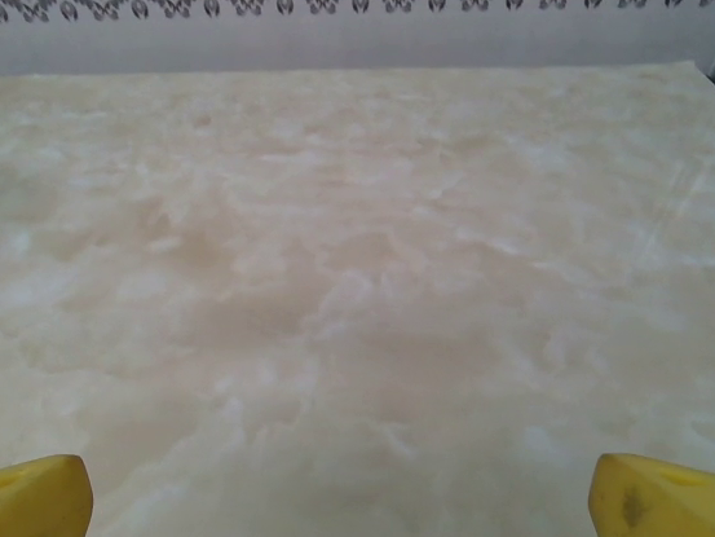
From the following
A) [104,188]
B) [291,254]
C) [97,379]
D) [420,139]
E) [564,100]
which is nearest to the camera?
[97,379]

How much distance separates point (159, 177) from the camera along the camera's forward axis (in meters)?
0.31

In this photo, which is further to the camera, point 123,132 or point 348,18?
point 348,18

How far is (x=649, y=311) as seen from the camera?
0.23 m

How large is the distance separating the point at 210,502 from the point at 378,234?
152mm

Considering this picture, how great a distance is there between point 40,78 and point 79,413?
0.35 metres

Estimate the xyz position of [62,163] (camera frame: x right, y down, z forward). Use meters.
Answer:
(-0.191, -0.068, 0.324)

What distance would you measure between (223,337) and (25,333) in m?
0.09

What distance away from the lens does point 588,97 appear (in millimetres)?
375

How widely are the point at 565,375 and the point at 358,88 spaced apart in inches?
10.71

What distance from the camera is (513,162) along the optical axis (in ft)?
1.04

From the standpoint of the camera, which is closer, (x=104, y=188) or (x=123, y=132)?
(x=104, y=188)

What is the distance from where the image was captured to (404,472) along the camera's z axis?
0.17 m

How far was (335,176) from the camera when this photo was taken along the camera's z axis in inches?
12.11

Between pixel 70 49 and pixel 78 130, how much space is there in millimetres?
128

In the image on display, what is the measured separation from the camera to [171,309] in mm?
232

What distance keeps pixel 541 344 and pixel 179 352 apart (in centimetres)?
15.4

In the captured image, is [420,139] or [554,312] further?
[420,139]

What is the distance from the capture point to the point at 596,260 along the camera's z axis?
252mm

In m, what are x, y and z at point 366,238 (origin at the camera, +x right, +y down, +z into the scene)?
(0.004, -0.015, 0.266)

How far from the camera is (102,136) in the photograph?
0.35 metres

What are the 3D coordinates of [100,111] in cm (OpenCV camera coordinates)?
(-19.2, -11.6, 37.4)

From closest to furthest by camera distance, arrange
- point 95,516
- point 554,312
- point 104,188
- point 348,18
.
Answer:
1. point 95,516
2. point 554,312
3. point 104,188
4. point 348,18
